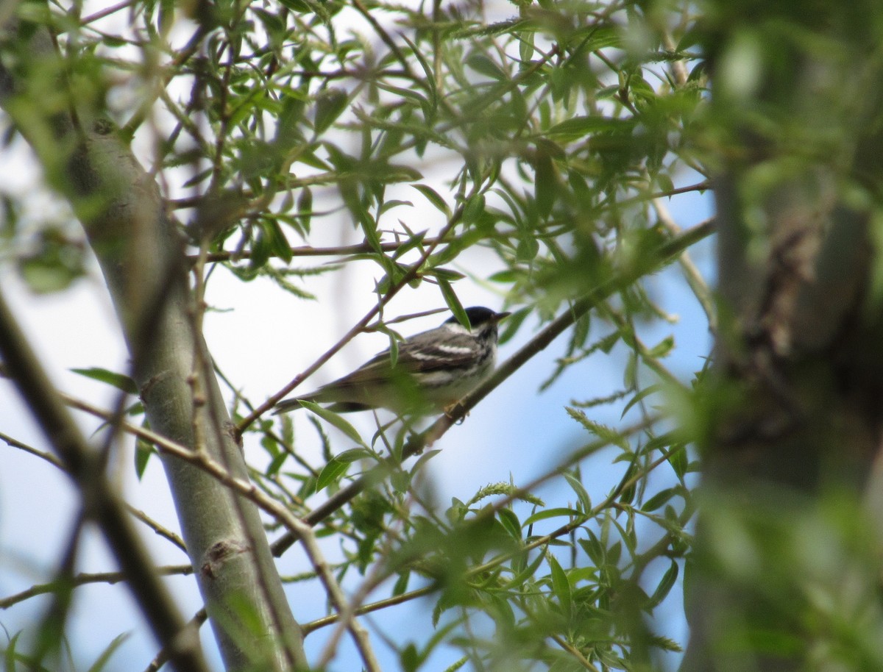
How far off is the green leaf seen at column 587, row 127 from whoever took this picture? Answer: Around 71.0 centimetres
What distance is the thin twig seen at column 506, row 370 from the camera at? Answer: Around 78.8 centimetres
